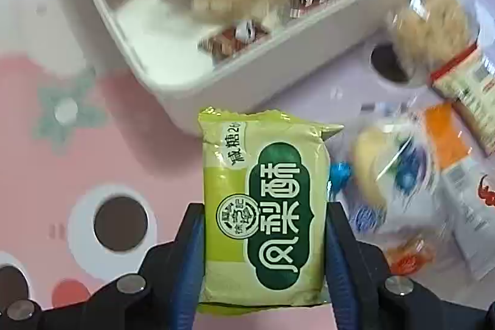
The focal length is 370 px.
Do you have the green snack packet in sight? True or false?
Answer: True
